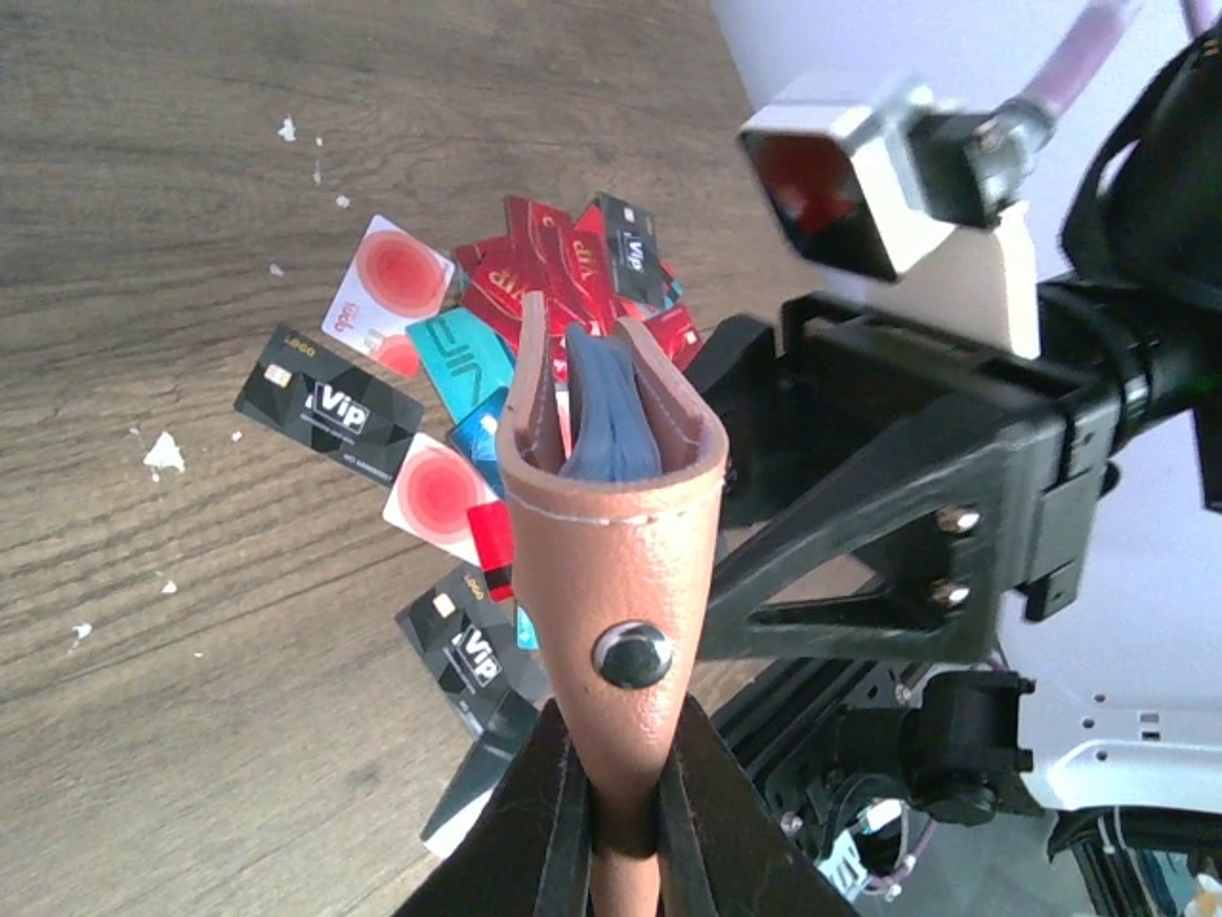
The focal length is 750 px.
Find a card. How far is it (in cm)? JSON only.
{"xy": [302, 390], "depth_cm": 37.1}
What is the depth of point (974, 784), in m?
0.45
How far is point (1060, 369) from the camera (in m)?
0.17
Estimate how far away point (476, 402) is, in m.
0.43
